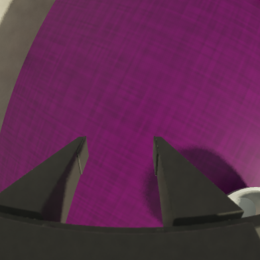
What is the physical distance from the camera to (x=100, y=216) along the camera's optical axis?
20.8 cm

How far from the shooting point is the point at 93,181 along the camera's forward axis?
0.206 metres

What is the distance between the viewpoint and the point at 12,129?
0.226m

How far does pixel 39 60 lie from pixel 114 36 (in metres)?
0.097

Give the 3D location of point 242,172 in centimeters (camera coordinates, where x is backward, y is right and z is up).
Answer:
(-17.2, 11.3, -4.4)

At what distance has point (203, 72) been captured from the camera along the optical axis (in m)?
0.174

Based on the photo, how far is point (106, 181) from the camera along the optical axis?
0.203 m

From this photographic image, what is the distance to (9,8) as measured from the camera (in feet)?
1.013

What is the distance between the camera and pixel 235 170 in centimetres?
17.4

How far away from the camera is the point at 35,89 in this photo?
21.4cm

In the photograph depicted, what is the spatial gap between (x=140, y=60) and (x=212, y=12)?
0.094m

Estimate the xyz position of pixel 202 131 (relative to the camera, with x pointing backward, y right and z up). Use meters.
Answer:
(-0.178, 0.069, -0.002)

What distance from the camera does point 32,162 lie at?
0.222 meters

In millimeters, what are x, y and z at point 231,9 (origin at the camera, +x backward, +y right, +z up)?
(-160, 107, 128)

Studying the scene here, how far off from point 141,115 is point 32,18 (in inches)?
16.20
